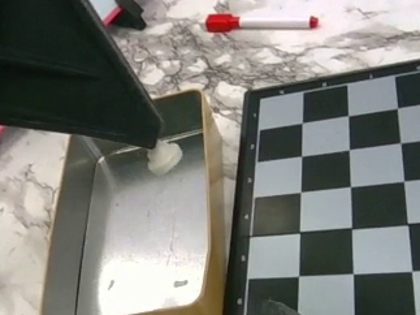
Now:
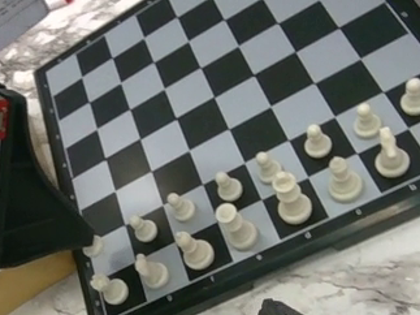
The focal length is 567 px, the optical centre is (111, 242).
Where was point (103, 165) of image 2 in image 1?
[294, 239]
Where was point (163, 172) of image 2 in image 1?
[368, 282]
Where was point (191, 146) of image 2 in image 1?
[417, 267]
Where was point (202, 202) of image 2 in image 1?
out of view
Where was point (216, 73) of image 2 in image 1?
out of view
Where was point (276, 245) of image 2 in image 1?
out of view
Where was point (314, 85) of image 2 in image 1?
out of view
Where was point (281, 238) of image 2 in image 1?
out of view
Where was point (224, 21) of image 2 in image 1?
out of view
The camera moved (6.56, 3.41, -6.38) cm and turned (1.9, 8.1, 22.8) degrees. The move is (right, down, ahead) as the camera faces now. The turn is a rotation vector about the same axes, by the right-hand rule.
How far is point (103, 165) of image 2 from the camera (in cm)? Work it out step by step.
In image 1: (294, 239)
Lens distortion: small
Without the rotation = (294, 239) rotated by (-1.9, -8.1, -22.8) degrees = (199, 204)
Disparity in x = 199 - 103 = 96 px
Pixels from centre = 199 - 111 = 88 px
Depth = (focal length * move right - pixels from centre * move ahead) / disparity = (567 * 6.56 - 88 * (-6.38)) / 96 = (3719.52 - (-561.44)) / 96 = 4280.96 / 96 = 44.6 cm
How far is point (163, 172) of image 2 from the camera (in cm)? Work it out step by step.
In image 1: (368, 282)
Lens distortion: small
Without the rotation = (368, 282) rotated by (-1.9, -8.1, -22.8) degrees = (278, 216)
Disparity in x = 278 - 163 = 115 px
Pixels from centre = 278 - 111 = 167 px
Depth = (focal length * move right - pixels from centre * move ahead) / disparity = (567 * 6.56 - 167 * (-6.38)) / 115 = (3719.52 - (-1065.46)) / 115 = 4784.98 / 115 = 41.6 cm
